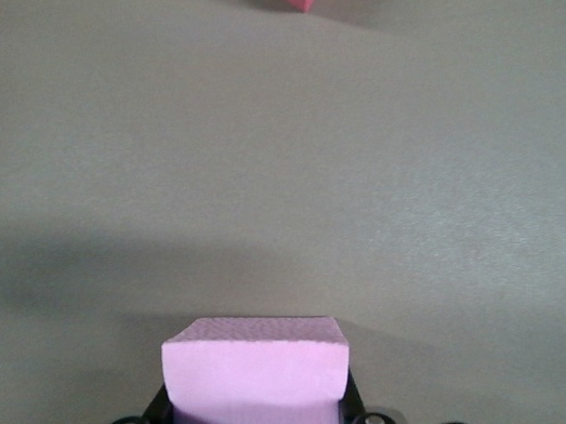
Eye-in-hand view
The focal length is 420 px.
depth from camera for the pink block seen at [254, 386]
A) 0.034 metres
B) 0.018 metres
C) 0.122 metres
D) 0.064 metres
C)

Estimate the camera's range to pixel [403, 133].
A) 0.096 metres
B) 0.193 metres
B)

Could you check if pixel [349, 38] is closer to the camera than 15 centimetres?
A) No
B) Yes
A)

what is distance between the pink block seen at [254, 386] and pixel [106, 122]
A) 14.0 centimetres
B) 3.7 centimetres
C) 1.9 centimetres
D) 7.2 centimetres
A)

